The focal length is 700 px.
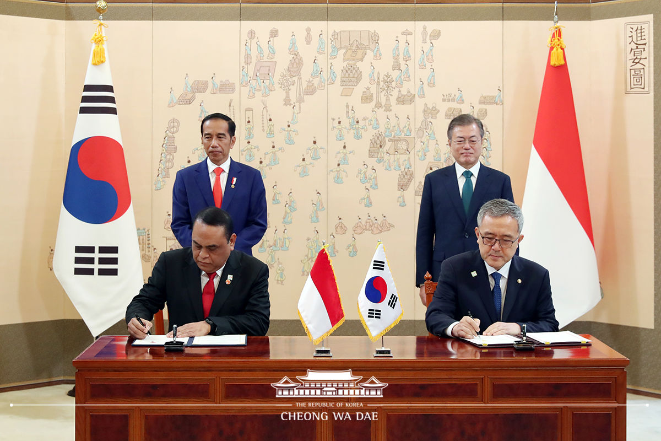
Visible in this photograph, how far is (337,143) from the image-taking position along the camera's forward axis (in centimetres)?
536

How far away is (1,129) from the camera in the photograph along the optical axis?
508 centimetres

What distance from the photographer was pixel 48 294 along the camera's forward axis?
5301 mm

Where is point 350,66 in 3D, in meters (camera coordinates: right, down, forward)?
(0.15, -1.18, 5.35)

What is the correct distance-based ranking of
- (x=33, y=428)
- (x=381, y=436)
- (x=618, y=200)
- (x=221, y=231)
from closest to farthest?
(x=381, y=436) → (x=221, y=231) → (x=33, y=428) → (x=618, y=200)

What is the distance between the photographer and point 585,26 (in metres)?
5.30

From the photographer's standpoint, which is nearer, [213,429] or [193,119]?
[213,429]

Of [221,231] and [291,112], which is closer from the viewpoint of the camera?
[221,231]

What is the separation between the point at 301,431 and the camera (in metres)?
2.40

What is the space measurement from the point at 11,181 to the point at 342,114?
249cm

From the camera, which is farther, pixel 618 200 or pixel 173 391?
pixel 618 200

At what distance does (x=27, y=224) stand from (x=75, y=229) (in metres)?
0.57

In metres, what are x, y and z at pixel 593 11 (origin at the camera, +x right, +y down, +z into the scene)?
(1.99, -1.58, 5.29)

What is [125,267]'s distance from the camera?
193 inches

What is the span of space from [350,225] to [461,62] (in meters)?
1.51

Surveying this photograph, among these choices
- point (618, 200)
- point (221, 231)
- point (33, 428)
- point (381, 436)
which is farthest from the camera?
point (618, 200)

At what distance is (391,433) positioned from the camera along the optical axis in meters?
2.41

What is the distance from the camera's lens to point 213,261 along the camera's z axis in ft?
9.95

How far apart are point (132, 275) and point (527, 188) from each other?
9.44ft

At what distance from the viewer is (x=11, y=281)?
5133 mm

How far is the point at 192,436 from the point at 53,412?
8.53 feet

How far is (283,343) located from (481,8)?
3.56 m

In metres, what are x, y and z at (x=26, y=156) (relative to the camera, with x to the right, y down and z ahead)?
(-2.25, -0.47, 5.17)
